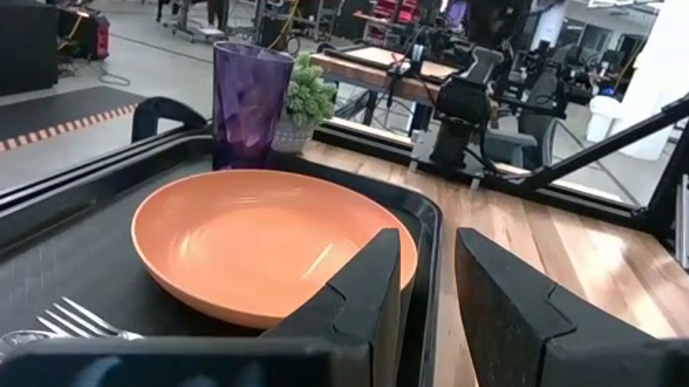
Q: According to the camera on the gripper, do we move up or down to point at the fork? Tell me briefly.
A: Down, in the image.
Q: Should you shift left or right to be lined up with the fork? Tell me briefly.
A: Left, as far as I can tell.
Q: From the hand camera, give the tray @ (x=48, y=250)'s vertical offset from the gripper centerline. Tell me briefly.
A: Should be 12.3 cm down.
Q: How far am I from the plate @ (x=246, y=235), measured at the fingertips? Tell me briefly.
A: 36.3 cm away.
